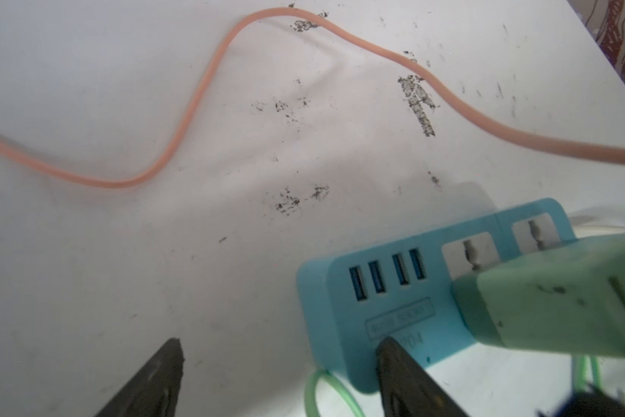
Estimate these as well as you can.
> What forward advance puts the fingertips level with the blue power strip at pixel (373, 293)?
Something like 1.6 centimetres.
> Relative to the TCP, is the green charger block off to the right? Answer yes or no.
yes
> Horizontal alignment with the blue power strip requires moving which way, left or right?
Right!
